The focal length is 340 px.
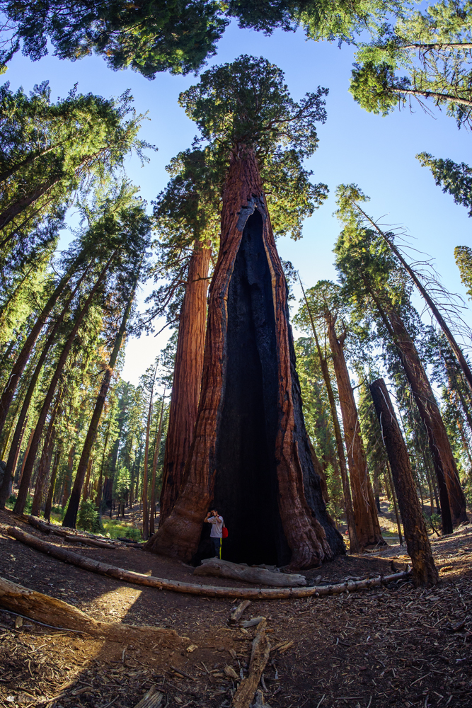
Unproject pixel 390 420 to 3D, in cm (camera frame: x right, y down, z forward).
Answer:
(234, 100, 505)

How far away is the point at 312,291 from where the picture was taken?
50.5 feet

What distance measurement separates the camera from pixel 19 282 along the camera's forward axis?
15281 mm

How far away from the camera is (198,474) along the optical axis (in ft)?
22.7

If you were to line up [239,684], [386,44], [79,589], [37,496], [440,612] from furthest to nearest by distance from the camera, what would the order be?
[37,496]
[386,44]
[79,589]
[440,612]
[239,684]

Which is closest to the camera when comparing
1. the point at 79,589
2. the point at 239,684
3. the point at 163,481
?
the point at 239,684

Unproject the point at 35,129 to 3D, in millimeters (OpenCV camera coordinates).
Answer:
(-7248, -8103, 12086)

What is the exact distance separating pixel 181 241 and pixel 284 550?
9712mm

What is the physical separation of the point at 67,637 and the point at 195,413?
7.00 m

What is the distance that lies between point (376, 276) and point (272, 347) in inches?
249

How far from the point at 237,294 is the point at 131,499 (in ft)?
168

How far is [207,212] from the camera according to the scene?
11.1 meters

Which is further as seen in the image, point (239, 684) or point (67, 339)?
point (67, 339)

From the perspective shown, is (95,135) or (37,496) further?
(37,496)

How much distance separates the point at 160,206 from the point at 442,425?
515 inches

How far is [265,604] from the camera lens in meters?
4.42

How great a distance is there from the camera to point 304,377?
55.2ft

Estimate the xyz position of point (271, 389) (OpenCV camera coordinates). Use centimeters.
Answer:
(87, 86, 820)

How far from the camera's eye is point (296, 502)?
6.56 meters

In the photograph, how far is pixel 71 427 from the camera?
1672 cm

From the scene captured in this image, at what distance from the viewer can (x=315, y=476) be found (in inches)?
292

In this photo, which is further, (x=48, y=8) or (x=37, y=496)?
(x=37, y=496)

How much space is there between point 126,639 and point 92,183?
1676 cm
